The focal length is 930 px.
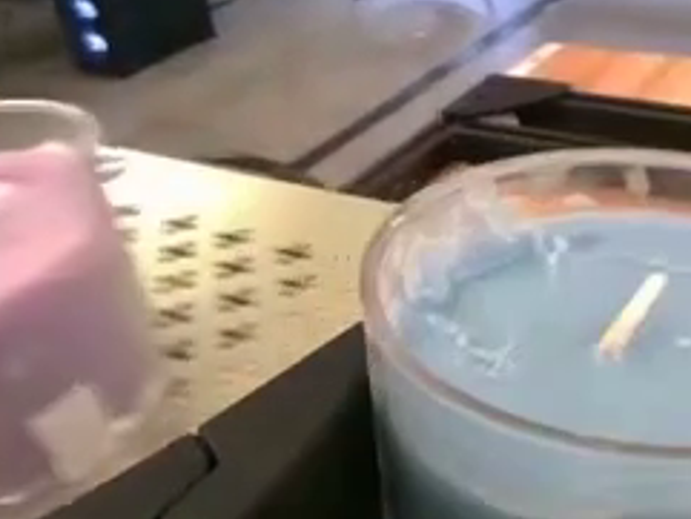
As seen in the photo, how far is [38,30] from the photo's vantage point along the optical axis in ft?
13.949

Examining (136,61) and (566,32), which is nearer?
(566,32)

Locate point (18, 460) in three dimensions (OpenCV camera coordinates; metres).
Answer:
(-0.044, 0.028, 0.143)

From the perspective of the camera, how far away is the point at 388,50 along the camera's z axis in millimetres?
3508

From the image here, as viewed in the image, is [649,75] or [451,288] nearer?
[451,288]

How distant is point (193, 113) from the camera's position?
3.321 meters

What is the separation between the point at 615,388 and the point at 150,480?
0.040 meters

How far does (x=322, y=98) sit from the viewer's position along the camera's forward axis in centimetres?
321.3

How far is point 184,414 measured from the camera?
0.151 metres

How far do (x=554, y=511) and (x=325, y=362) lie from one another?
30 millimetres

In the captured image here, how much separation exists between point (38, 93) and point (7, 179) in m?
3.793

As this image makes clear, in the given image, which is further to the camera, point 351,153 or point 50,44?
point 50,44

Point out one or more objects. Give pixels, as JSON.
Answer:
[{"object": "blue holder", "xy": [646, 428]}]

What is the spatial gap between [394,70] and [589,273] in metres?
3.303

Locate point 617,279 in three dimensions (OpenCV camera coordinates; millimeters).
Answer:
(28, 2, 91)

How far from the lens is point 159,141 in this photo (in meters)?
3.153

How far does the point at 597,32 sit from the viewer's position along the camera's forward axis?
10.509ft

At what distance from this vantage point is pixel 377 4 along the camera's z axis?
3.992 meters
